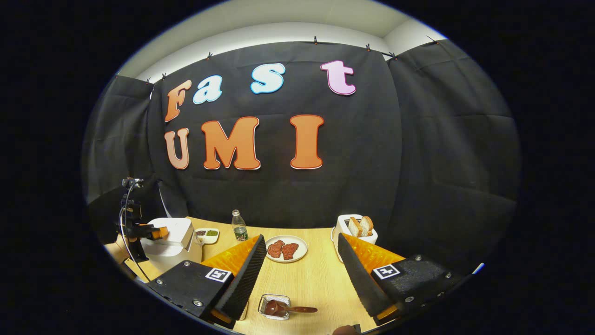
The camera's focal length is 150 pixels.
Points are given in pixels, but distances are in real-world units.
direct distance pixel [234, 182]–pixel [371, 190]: 76.5 centimetres
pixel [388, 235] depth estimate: 69.6 centimetres
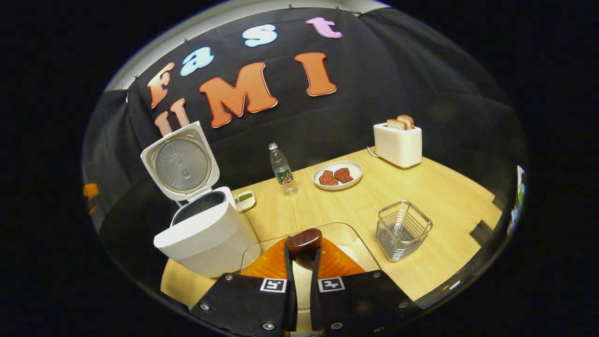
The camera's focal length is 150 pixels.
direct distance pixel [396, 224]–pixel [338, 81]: 74.0 centimetres
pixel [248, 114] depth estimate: 65.1 centimetres
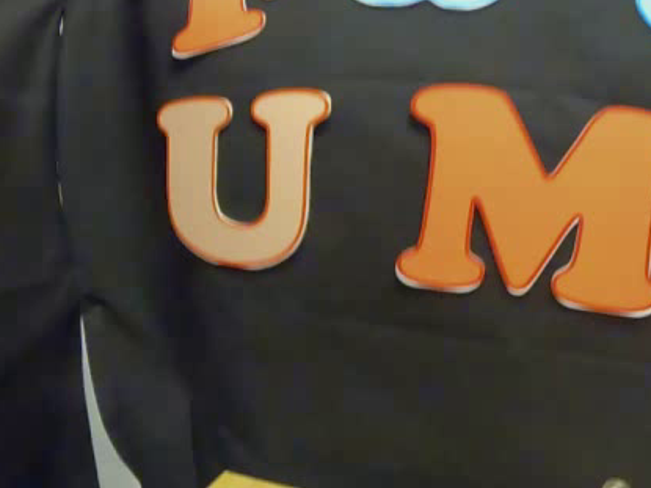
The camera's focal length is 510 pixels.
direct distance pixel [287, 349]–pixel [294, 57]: 52.2 centimetres
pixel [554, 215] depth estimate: 60.5 centimetres
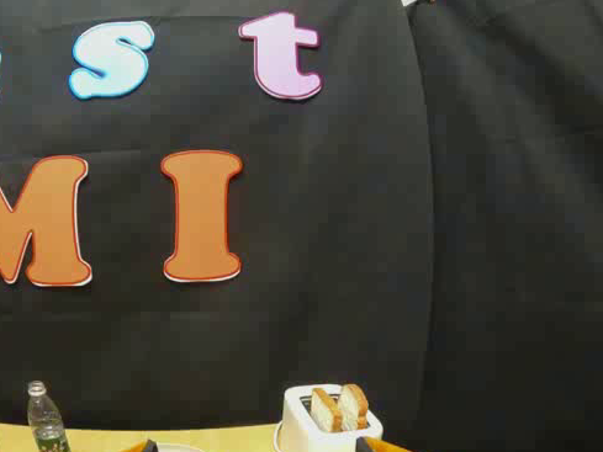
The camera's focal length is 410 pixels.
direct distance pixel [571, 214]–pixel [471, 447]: 57.1 centimetres
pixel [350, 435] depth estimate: 47.2 centimetres
